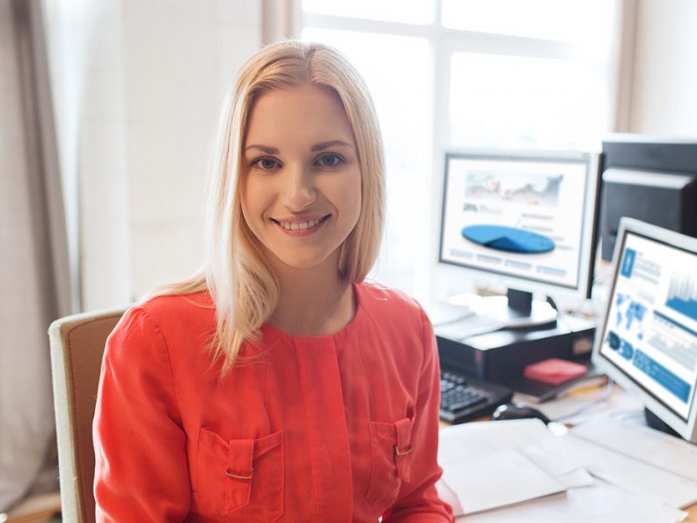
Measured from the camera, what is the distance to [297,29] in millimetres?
2465

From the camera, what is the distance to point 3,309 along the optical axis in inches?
90.4

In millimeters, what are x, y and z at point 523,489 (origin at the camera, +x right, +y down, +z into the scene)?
(291, 380, 1213)

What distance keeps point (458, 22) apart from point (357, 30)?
1.69 ft

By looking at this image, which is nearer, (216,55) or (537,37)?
(216,55)

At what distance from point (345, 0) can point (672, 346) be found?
1.91 m

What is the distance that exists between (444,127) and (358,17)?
1.93ft

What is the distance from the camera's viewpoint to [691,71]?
3312 mm

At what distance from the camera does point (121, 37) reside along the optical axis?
205cm

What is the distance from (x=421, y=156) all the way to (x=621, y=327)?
1661 mm

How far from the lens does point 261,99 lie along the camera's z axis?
94cm

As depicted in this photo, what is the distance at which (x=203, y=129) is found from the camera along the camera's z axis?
2252mm

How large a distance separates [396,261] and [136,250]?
1.21 metres

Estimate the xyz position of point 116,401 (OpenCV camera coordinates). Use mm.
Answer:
(-276, 166, 884)

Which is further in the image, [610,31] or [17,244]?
[610,31]

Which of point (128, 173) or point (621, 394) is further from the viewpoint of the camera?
point (128, 173)

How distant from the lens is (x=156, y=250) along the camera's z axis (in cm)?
220

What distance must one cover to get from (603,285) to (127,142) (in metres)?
1.55

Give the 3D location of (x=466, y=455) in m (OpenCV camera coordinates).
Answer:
(0.22, 0.35, 1.34)

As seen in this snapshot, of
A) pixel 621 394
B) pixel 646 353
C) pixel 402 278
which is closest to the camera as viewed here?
pixel 646 353

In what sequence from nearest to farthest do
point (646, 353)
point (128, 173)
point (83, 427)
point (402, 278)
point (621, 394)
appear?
1. point (83, 427)
2. point (646, 353)
3. point (621, 394)
4. point (128, 173)
5. point (402, 278)

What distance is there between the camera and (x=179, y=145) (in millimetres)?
2201

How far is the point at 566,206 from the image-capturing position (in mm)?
1773
